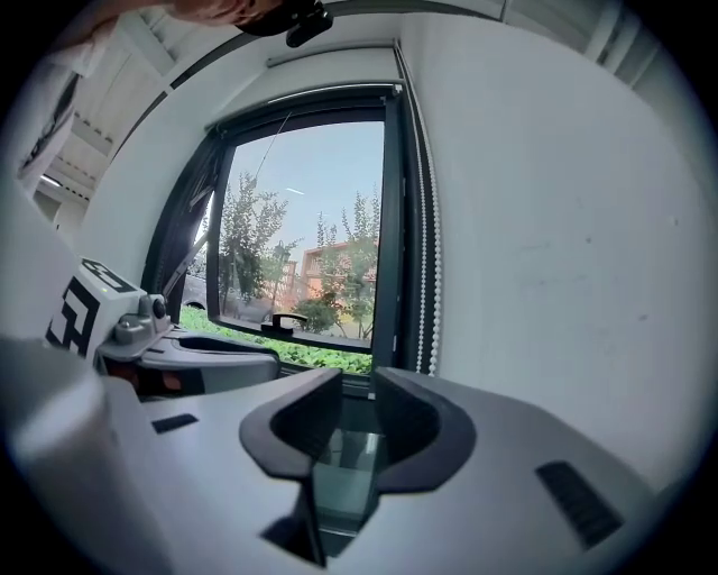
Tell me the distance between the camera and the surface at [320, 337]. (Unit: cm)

Maybe 49.9 centimetres.

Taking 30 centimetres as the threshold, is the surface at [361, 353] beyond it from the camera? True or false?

True

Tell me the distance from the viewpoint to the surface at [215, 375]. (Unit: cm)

Roughly 8.3 centimetres from the viewpoint.

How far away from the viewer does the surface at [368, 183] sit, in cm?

It's about 45.8 centimetres away.

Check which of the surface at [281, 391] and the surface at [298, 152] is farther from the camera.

The surface at [298, 152], by depth.

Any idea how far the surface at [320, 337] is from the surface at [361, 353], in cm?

13.5 centimetres

